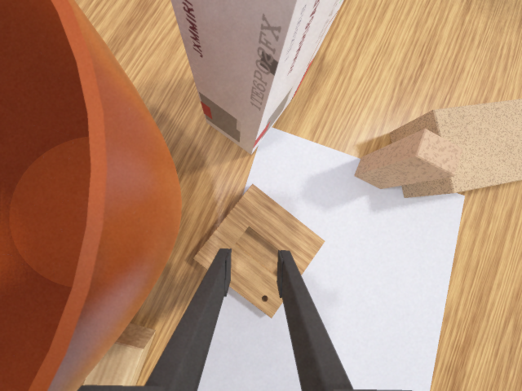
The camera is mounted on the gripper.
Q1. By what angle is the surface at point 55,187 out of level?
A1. about 0 deg

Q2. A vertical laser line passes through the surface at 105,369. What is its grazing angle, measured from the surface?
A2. about 90 deg

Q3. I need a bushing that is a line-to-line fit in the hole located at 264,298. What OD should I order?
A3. about 0.6 cm

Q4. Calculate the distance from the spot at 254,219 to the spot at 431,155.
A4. about 13.9 cm

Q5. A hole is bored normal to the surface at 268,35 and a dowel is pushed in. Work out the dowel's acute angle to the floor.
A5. about 0 deg

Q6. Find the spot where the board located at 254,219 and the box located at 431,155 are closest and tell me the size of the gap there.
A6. about 7.4 cm

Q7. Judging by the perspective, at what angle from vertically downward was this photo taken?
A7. about 9 deg

